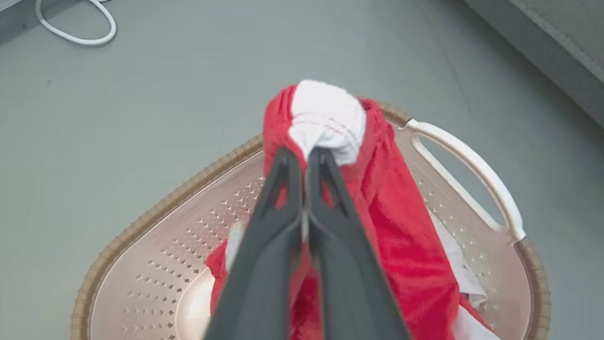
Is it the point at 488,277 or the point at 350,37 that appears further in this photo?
the point at 350,37

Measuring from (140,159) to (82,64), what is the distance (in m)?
0.174

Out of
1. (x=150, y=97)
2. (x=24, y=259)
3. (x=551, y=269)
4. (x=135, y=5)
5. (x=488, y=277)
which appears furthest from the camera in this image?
(x=135, y=5)

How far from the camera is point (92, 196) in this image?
45.8 cm

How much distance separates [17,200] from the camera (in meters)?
0.461

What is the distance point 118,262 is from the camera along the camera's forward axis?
11.07 inches

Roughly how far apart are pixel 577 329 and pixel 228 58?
19.44 inches

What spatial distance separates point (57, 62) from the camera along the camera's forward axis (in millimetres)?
524

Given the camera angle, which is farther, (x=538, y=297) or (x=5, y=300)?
(x=5, y=300)

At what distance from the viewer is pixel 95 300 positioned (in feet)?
0.895

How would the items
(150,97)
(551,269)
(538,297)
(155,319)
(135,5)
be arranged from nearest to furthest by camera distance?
(538,297)
(155,319)
(551,269)
(150,97)
(135,5)

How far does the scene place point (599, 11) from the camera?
0.305 metres

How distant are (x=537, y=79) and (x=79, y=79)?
594 millimetres

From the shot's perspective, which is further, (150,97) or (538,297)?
(150,97)

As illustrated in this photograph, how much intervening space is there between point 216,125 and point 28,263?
0.251m

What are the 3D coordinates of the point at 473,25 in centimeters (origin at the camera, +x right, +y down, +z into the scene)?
(23.5, -19.8, 51.0)

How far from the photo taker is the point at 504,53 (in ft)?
1.612

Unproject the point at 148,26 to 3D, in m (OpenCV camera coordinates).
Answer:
(-0.214, -0.201, 0.537)

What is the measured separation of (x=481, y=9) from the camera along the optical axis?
0.440 metres

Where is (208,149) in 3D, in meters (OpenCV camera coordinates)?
(-0.110, -0.025, 0.469)

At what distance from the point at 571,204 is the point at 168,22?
21.79 inches

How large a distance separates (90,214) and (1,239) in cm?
10.2

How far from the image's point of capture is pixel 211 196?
1.019ft
